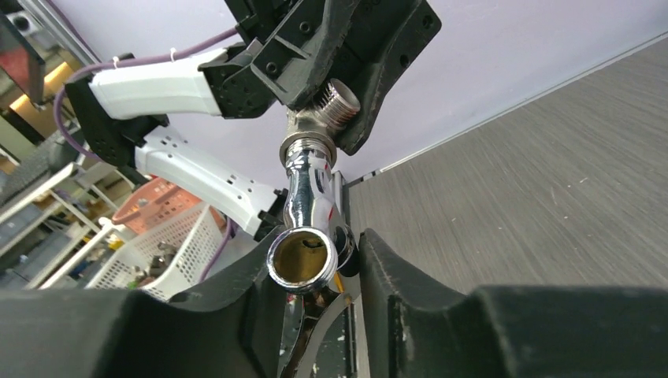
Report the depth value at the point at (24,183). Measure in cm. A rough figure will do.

The depth is 70 cm.

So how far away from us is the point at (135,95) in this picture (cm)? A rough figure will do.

It's 39 cm away.

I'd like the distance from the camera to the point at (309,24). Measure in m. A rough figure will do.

It's about 0.19 m away.

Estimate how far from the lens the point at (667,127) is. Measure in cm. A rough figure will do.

The camera is 42 cm from the point at (667,127).

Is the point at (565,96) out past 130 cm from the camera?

No

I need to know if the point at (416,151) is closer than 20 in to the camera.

No

